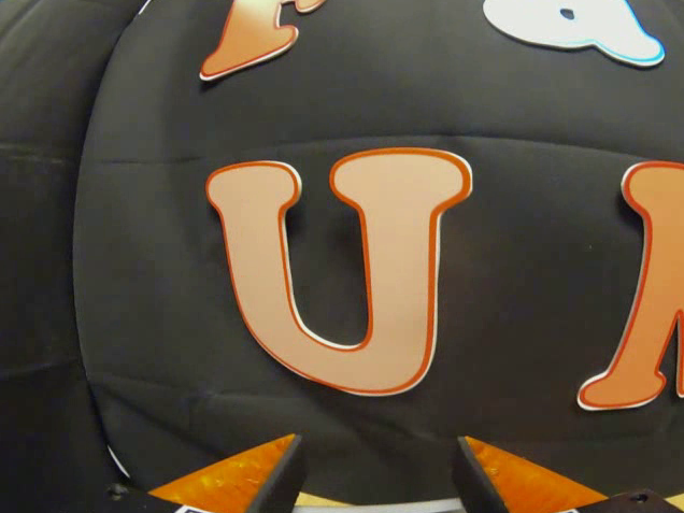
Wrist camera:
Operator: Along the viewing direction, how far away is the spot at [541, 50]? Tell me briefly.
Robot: About 12 inches.
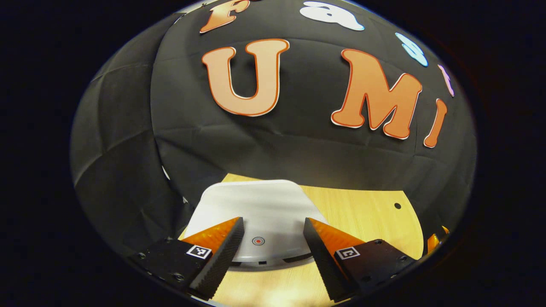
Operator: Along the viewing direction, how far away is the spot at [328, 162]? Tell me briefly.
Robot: About 22 inches.
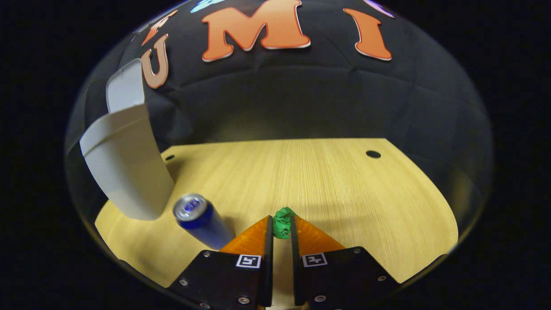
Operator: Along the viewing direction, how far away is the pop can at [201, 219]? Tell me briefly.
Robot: About 5 inches.
